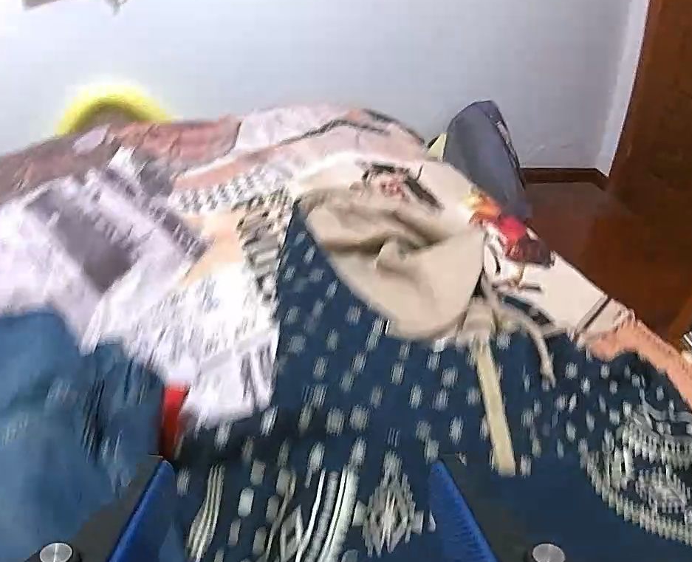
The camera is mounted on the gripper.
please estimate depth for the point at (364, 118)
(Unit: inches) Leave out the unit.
29.1

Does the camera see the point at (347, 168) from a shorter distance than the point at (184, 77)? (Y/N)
Y

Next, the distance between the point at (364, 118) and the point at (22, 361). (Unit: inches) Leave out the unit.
25.3

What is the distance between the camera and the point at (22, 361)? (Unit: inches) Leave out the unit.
9.8

